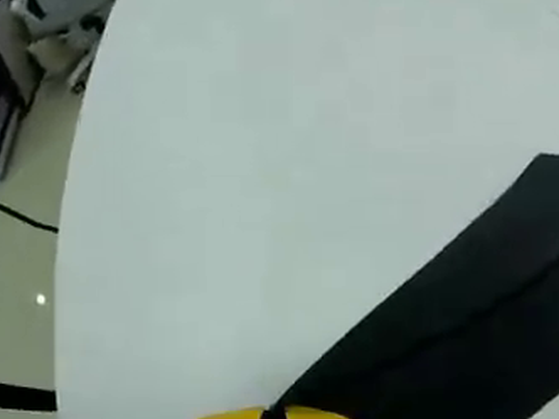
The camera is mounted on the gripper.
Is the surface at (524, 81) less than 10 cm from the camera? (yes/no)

No.

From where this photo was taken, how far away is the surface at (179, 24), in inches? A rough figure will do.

12 in.

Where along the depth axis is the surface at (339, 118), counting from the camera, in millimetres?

201 mm.

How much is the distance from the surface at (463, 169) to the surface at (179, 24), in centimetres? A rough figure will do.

27 cm.

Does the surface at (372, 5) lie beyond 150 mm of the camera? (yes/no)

Yes.

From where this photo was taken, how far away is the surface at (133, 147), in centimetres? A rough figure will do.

22 cm.

